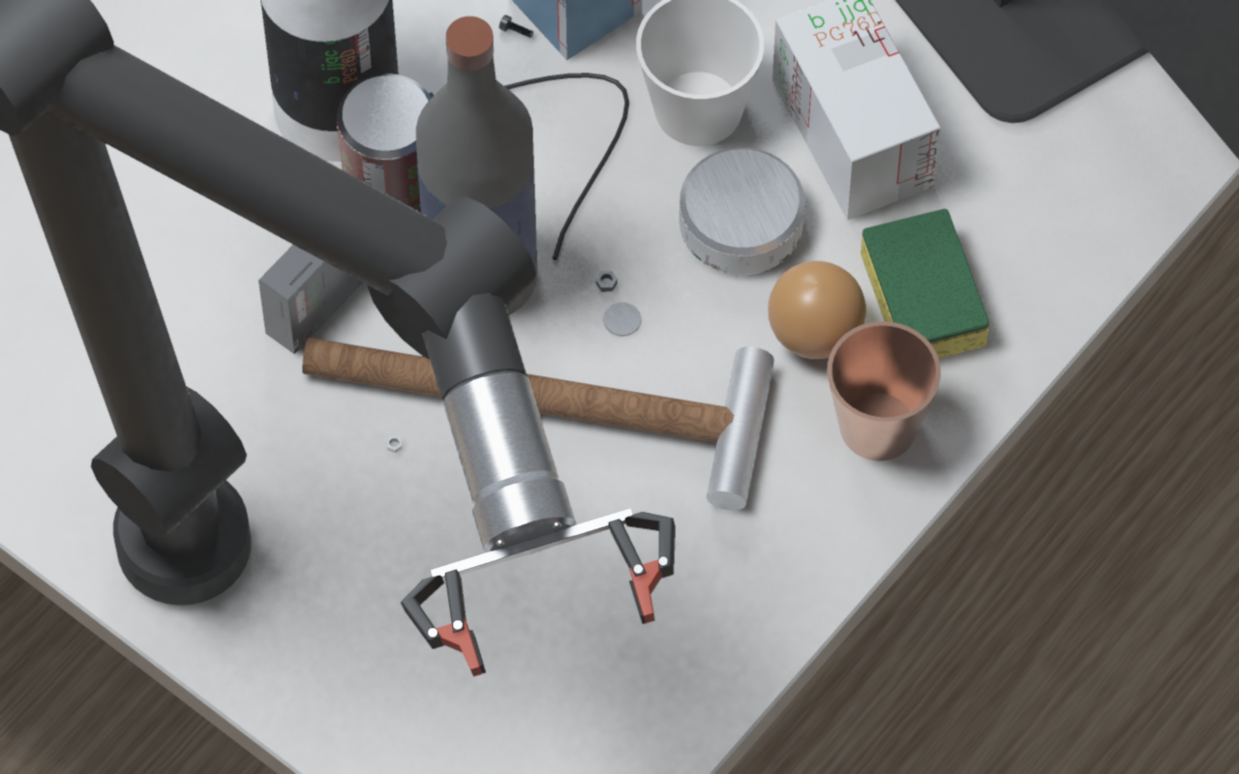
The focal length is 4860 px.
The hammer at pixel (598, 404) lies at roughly 11 feet from the camera.
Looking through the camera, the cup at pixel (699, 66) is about 11 feet away.
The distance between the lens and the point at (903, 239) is 11 feet.
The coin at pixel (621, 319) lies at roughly 11 feet from the camera.
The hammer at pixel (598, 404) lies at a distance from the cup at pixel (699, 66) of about 1 foot.
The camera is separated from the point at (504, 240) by 9 feet.
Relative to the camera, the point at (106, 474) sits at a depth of 10 feet.
